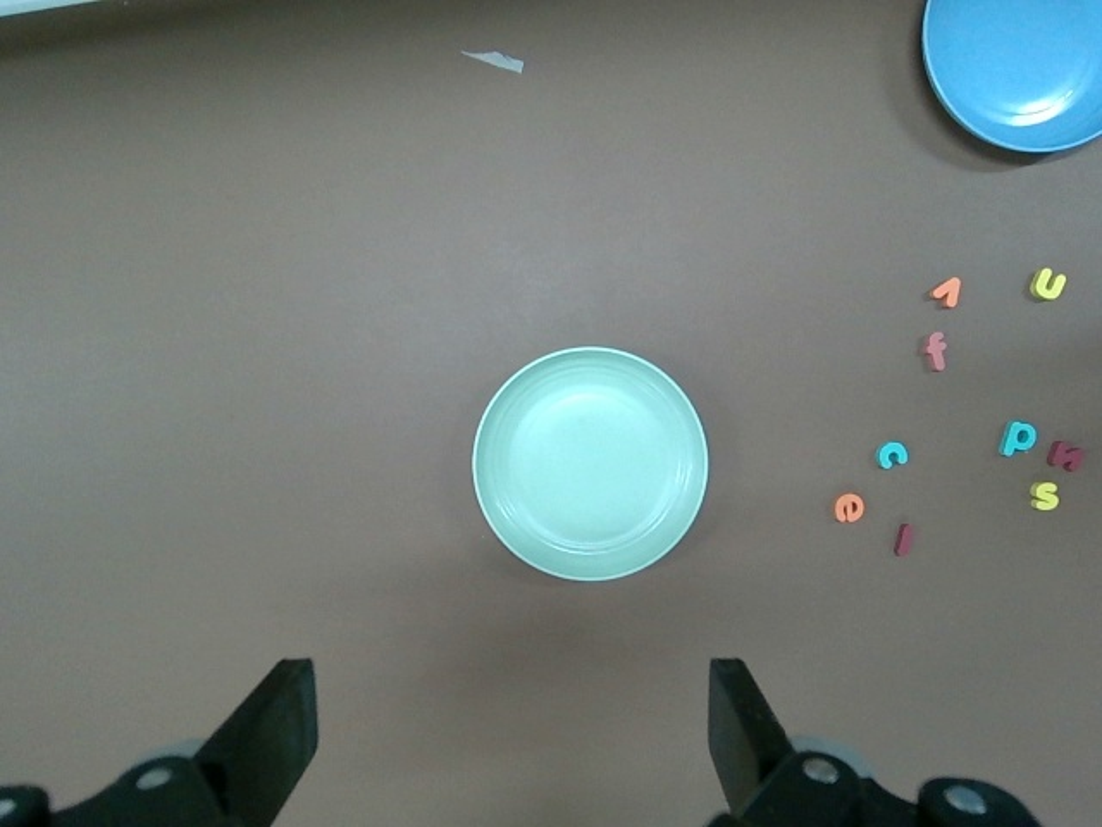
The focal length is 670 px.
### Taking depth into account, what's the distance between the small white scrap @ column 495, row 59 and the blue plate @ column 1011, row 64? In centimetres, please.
44.1 cm

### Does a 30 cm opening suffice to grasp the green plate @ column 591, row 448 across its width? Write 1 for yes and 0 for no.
1

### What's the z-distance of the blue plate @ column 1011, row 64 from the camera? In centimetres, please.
56.5 cm

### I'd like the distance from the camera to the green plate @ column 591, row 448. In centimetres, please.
57.8 cm

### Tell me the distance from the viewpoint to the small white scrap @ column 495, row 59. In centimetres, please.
56.5 cm

